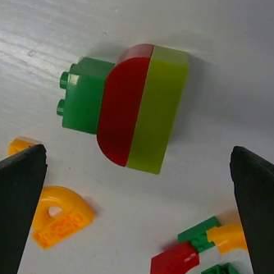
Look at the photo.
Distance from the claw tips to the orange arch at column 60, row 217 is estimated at 11.2 centimetres.
